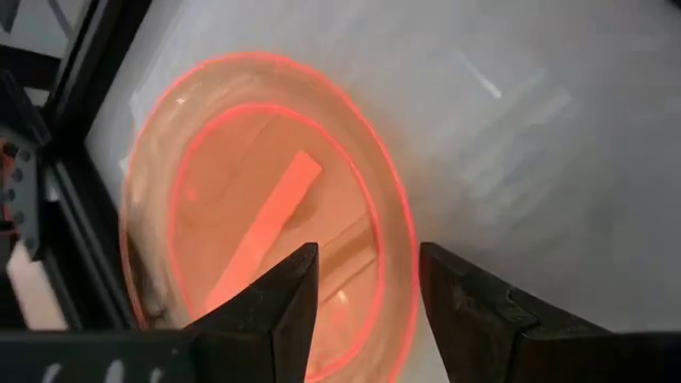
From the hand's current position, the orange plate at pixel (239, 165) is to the left.
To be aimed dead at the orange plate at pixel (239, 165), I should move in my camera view up.
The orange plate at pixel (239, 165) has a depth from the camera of 17 centimeters.
